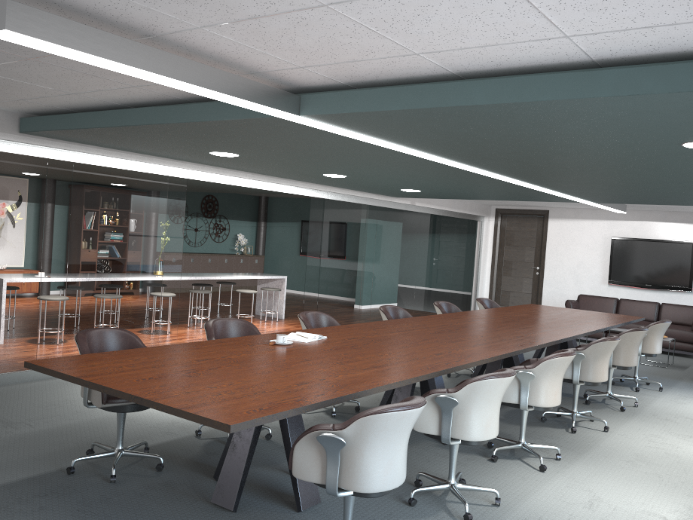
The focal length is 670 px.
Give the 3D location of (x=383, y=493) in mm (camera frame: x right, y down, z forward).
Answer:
(148, 946, 2711)

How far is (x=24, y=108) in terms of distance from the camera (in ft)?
16.5

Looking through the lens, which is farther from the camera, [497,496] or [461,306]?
[461,306]

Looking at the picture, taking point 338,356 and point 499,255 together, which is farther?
point 499,255

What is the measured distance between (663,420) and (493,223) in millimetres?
7250

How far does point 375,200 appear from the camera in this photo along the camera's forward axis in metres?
9.65

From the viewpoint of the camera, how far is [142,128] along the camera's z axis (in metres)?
4.54

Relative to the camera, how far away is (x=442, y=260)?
11.5m

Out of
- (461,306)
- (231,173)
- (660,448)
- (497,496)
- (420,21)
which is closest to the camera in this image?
(420,21)

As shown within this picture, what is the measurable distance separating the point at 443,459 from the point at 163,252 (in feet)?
12.0

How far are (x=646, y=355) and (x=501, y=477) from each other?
3719mm

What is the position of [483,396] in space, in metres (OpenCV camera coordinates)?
(0.70, 0.69, 3.39)

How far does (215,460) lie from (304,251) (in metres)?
11.4

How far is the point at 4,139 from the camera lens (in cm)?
527

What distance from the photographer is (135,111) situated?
4439 mm

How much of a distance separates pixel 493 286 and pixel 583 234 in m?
1.94

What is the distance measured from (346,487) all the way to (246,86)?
6.32 feet

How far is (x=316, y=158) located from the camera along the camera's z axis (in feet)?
18.3

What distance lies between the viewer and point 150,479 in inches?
144

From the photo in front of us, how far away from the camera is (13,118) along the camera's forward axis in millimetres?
5273

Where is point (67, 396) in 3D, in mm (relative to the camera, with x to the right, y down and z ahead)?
(-2188, 1066, 5257)

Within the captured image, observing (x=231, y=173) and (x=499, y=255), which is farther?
(x=499, y=255)

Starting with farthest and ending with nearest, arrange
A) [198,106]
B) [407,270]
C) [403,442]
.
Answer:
[407,270] → [198,106] → [403,442]
